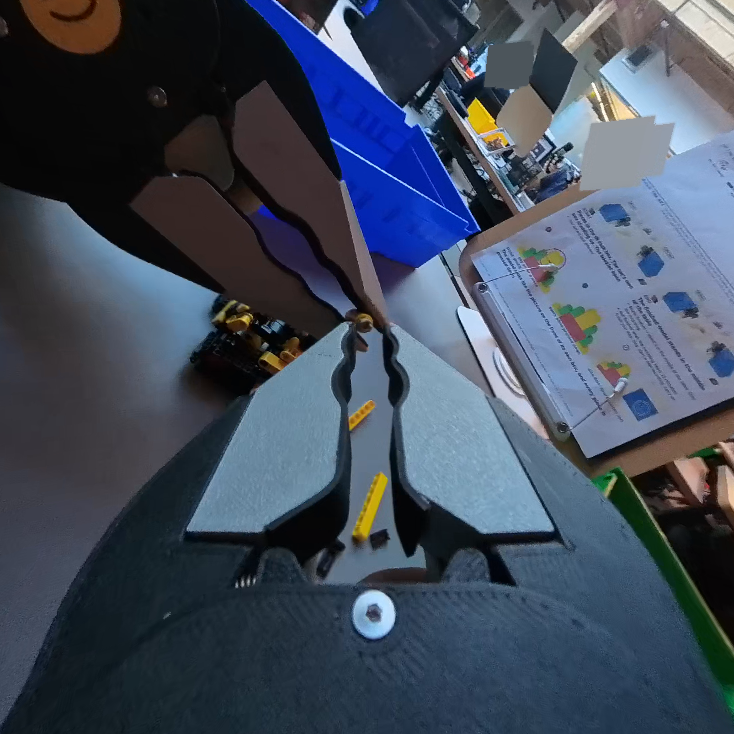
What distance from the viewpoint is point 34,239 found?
0.686 ft

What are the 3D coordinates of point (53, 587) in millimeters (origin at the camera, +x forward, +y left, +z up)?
(150, 125, -88)

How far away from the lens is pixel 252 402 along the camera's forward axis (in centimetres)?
9.4

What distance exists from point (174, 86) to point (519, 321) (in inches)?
16.59

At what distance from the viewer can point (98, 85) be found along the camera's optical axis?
11.4cm

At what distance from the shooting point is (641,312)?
1.395 feet

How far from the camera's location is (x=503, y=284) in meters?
0.466

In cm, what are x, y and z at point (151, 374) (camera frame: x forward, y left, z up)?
(21.6, 12.4, -0.4)

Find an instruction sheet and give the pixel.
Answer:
[645, 303]

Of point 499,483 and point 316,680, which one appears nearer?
point 316,680

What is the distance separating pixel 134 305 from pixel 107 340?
0.031m

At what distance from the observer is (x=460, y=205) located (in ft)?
1.649

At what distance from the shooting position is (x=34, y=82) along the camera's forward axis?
11.1 centimetres

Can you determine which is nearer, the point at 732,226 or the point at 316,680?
the point at 316,680

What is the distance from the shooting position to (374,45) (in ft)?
4.809

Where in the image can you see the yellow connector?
[364,320]

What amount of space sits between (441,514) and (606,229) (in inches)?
20.32

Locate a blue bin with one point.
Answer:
(384, 170)

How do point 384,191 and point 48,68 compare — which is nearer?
point 48,68
